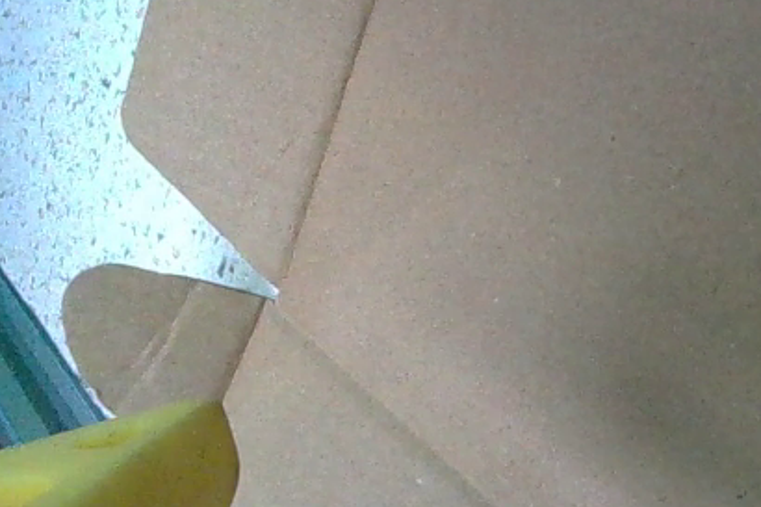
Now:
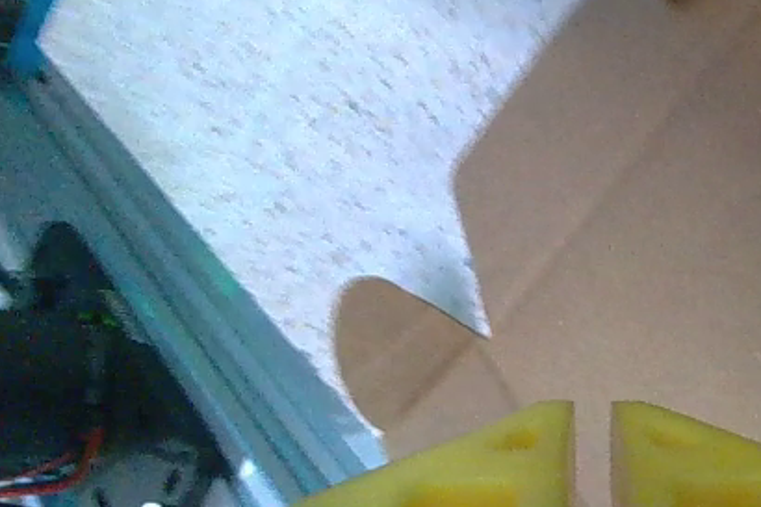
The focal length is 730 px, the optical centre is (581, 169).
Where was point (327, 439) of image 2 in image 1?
hidden
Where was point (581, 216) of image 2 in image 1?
[323, 217]
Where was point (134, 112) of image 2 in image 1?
out of view
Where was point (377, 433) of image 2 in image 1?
hidden
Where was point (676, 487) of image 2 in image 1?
on the gripper
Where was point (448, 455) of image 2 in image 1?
on the gripper
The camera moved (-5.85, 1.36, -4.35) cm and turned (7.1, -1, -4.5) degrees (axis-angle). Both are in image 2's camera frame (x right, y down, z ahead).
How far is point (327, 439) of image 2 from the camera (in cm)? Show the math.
Match in image 1: hidden, so can't triangulate
Depth ≈ 24.8 cm
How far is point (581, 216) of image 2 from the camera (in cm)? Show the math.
Match in image 1: (323, 217)
Lens distortion: small
With the camera's turn undone = (323, 217) rotated by (-7.1, 1, 4.5) degrees = (327, 288)
Disparity in x = 327 - 581 = -254 px
Pixels from centre = 327 - 581 = -254 px
Depth = (focal length · move right - pixels from centre · move ahead) / disparity = (730 · (-5.85) - (-254) · (-4.35)) / (-254) = (-4270.5 - 1104.9) / (-254) = -5375.4 / (-254) = 21.2 cm
